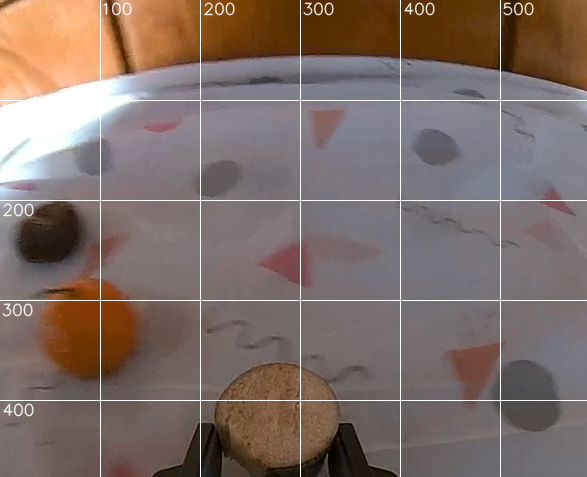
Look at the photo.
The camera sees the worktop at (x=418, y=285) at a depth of 0.180 metres.
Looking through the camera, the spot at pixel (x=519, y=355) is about 0.147 metres away.
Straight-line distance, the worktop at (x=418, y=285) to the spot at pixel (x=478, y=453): 0.081 metres.
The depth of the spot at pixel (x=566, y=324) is 0.157 metres.
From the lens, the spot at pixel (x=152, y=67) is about 0.393 metres away.
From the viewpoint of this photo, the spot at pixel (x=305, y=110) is 0.267 metres away.
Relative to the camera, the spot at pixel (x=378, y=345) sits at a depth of 0.156 metres.
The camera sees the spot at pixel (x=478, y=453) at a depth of 0.117 metres.
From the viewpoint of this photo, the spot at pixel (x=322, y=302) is 0.174 metres away.
